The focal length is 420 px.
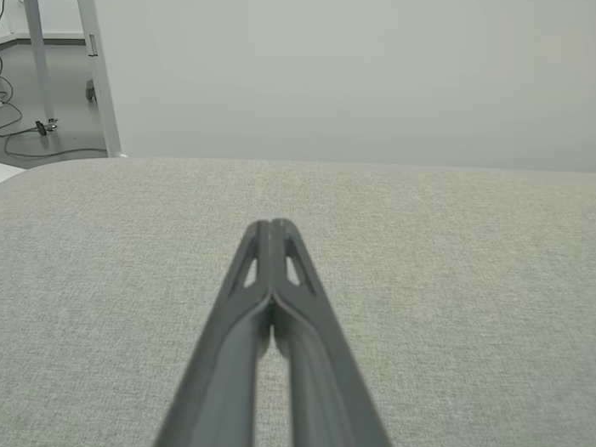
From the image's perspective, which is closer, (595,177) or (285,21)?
(595,177)

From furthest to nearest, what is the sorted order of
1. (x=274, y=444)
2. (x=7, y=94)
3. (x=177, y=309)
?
(x=7, y=94), (x=177, y=309), (x=274, y=444)

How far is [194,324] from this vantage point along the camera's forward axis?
0.861 ft

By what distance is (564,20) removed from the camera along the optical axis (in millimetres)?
590

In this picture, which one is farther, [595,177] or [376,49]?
[376,49]

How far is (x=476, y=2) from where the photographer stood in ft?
1.904

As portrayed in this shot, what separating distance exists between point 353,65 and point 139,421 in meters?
0.573

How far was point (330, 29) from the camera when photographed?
23.85 inches

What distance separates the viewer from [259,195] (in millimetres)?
397

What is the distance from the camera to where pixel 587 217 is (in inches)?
15.45

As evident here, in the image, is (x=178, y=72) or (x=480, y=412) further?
(x=178, y=72)

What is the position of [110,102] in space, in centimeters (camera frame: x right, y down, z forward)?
(-33.2, -21.6, 69.3)

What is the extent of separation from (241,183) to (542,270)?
267 millimetres

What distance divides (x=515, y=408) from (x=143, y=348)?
0.209 meters

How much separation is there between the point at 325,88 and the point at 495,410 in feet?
1.754

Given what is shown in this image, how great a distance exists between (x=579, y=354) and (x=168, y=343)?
9.65 inches

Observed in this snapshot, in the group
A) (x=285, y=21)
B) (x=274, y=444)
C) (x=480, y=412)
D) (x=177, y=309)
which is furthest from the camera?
(x=285, y=21)

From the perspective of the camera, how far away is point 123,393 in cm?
22.3

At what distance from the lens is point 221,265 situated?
307 millimetres

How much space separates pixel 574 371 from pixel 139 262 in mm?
288

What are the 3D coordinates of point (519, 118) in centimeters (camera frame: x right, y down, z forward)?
(34.5, -16.6, 67.5)

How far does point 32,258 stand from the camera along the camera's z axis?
310 millimetres

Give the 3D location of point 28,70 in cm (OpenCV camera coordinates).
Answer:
(-152.5, -87.2, 214.5)
